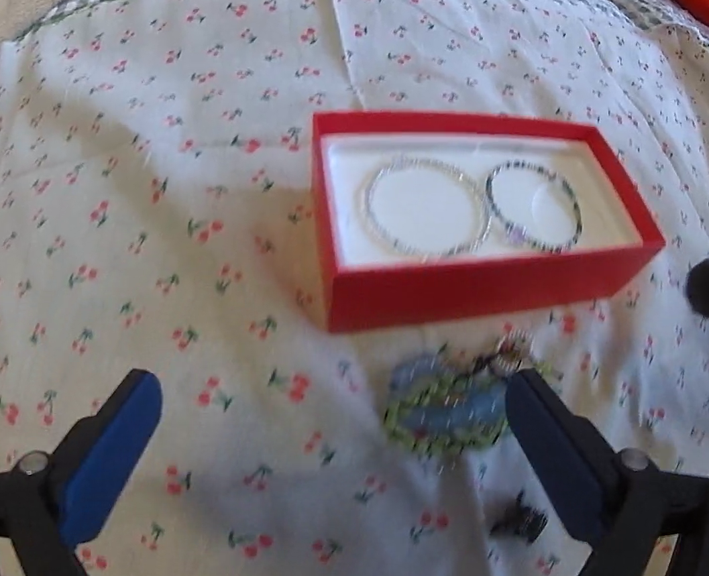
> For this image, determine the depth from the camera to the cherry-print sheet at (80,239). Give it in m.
That's 0.199 metres.
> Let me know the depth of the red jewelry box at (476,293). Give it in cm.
17.7 centimetres from the camera.
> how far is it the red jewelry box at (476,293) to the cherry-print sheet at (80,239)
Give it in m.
approx 0.214 metres
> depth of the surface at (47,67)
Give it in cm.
Maybe 24.0 centimetres.
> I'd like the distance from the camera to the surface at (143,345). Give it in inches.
7.0 inches, roughly.
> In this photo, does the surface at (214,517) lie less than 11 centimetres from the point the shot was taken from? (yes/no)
No.
